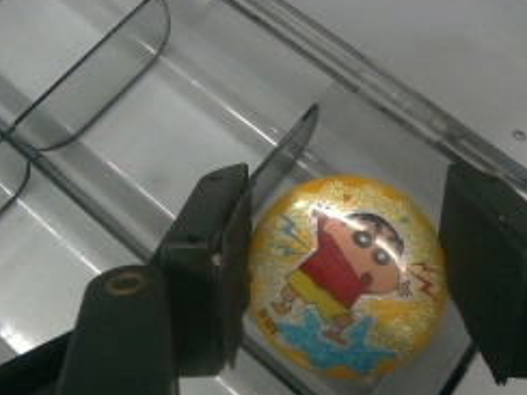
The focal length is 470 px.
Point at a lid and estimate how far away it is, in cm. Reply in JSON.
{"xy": [469, 16], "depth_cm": 16.8}
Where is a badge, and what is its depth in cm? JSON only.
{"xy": [346, 255], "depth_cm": 8.6}
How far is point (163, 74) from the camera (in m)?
0.153
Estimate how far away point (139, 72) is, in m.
0.152
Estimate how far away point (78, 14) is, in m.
0.162
